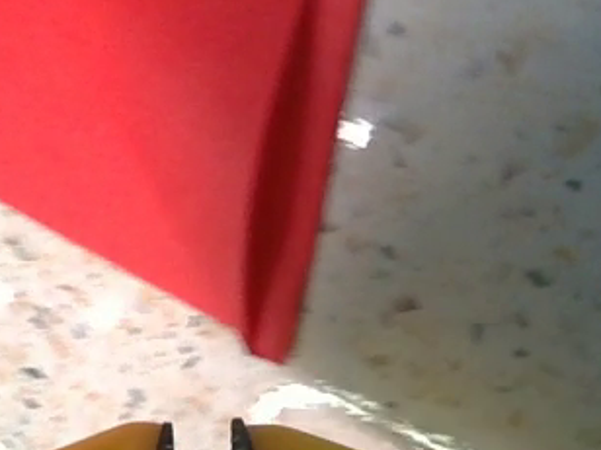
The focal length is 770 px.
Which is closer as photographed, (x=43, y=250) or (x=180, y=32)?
(x=180, y=32)

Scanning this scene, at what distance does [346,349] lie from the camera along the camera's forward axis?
3.86 inches

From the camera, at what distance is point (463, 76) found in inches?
2.94

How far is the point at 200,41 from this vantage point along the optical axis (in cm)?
8.8

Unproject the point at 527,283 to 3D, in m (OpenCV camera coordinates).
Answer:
(0.023, 0.006, 0.082)

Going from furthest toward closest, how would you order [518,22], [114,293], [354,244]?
1. [114,293]
2. [354,244]
3. [518,22]

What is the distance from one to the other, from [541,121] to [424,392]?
0.04 m

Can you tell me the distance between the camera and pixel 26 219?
0.12 metres

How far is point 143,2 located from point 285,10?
0.065 ft

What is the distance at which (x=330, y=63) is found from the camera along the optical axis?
3.17 inches

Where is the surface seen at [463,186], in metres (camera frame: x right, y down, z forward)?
(0.016, -0.004, 0.080)

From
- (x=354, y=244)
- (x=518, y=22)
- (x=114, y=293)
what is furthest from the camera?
(x=114, y=293)

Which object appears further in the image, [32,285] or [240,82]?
[32,285]

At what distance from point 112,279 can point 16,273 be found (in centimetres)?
2.5

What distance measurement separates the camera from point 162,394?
122 millimetres

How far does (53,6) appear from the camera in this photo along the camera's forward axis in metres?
0.10

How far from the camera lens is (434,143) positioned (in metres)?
0.08

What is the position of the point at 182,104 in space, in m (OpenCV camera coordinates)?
(-0.015, -0.015, 0.093)

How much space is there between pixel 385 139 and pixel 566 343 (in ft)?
0.09

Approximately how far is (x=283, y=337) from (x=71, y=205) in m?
0.04

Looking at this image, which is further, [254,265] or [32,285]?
[32,285]

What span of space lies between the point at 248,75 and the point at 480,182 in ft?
0.09

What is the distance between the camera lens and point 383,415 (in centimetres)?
10.0
